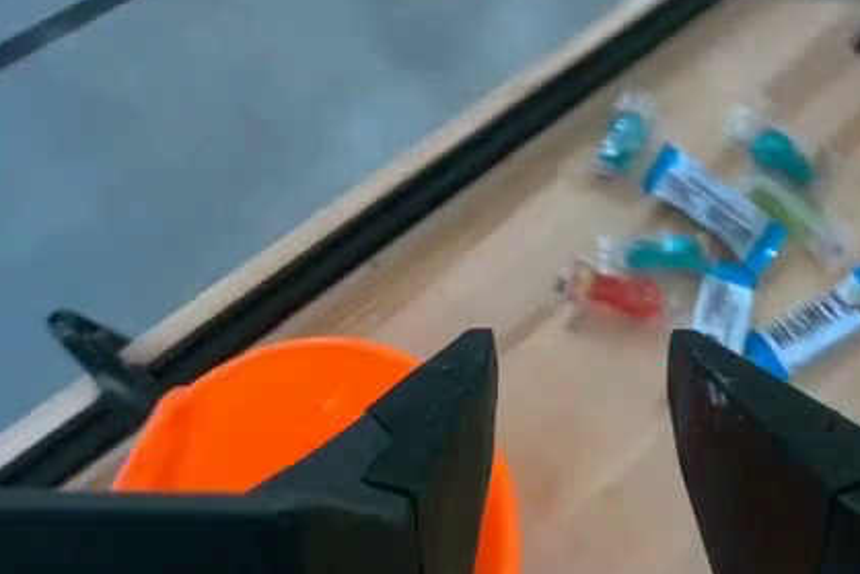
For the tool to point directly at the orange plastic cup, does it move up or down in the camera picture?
down
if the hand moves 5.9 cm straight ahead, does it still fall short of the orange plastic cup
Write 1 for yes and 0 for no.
1
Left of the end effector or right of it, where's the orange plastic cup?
left
